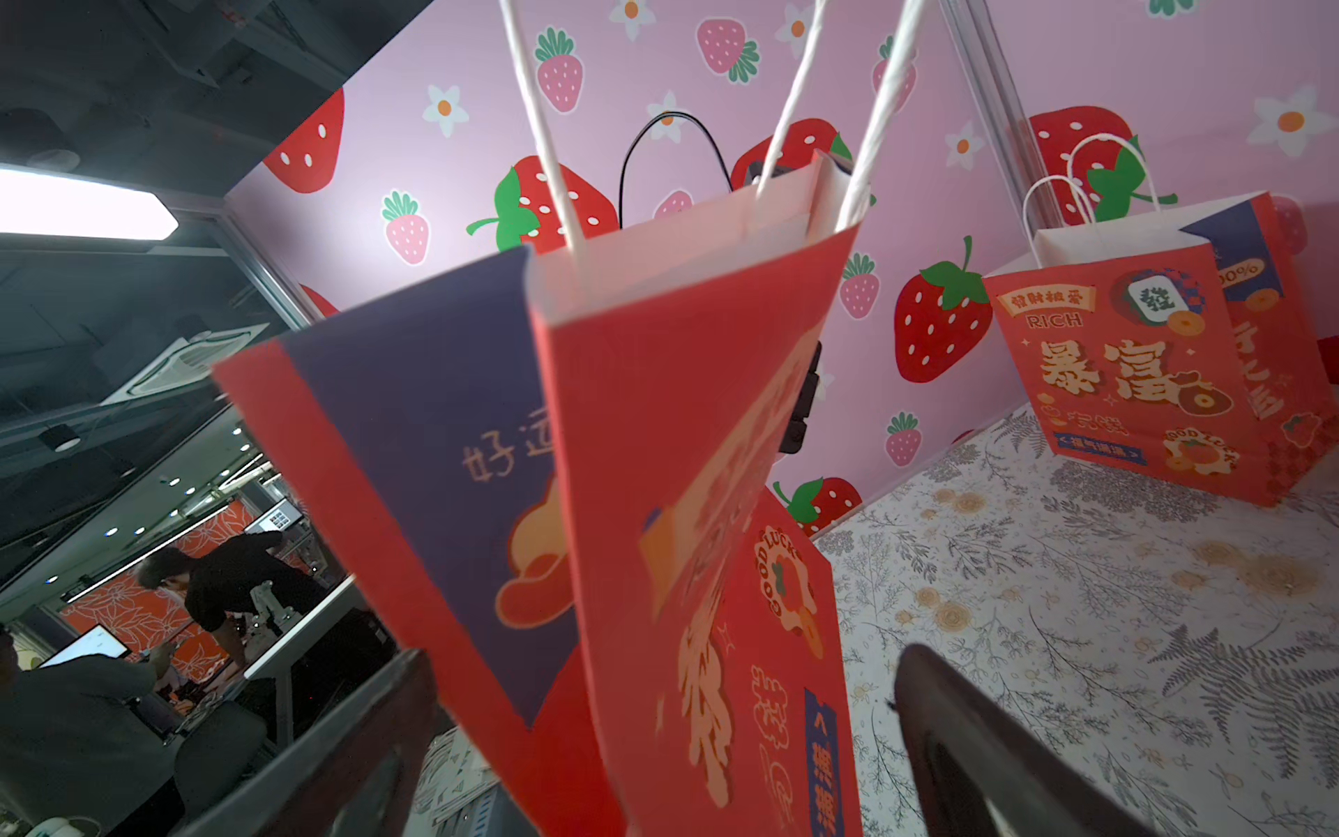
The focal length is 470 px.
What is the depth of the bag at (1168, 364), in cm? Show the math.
Actual size: about 28.8 cm
Edge pixels: (1120, 219), (1211, 492)
Size in pixels = sqrt((1211 - 1120)^2 + (492 - 219)^2) = 288 px
Distance = focal length * actual size / size in pixels = 470 * 28.8 / 288 = 47.0 cm
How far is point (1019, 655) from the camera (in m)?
0.49
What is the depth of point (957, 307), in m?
0.78
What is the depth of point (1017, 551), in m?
0.58
